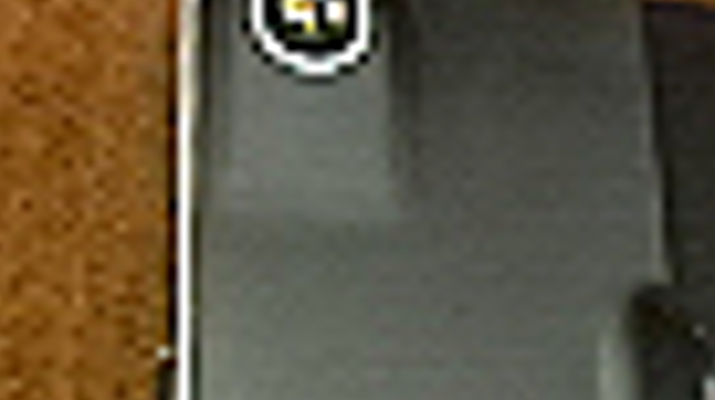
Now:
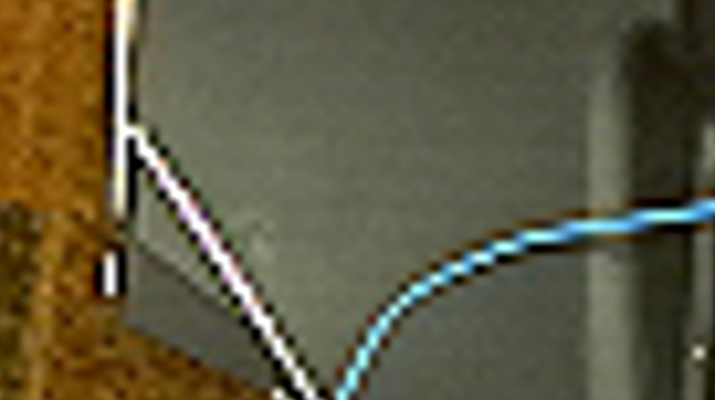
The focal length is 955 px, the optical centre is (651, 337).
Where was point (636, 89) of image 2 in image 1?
[637, 345]
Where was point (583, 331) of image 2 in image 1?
out of view
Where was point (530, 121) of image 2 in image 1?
[545, 384]
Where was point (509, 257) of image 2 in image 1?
out of view
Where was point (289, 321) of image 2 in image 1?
out of view
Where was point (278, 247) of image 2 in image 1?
out of view
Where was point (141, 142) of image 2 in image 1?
out of view
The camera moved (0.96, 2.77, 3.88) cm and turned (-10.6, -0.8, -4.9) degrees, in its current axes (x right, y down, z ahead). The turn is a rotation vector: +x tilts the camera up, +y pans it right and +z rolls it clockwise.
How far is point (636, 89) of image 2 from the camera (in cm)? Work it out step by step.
Match in image 1: (637, 345)
Lens distortion: small
Without the rotation = (637, 345) rotated by (10.6, 0.8, 4.9) degrees = (657, 166)
Disparity in y = 166 - 89 = 77 px
Pixels from centre = 166 - 337 = -171 px
Depth = (focal length · move down - pixels from centre · move ahead) / disparity = (955 · 2.77 - (-171) · 3.88) / 77 = (2645.35 - (-663.48)) / 77 = 3308.83 / 77 = 43.0 cm
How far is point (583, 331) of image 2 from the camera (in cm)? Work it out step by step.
Match in image 1: out of view, so can't triangulate
Depth ≈ 40.3 cm
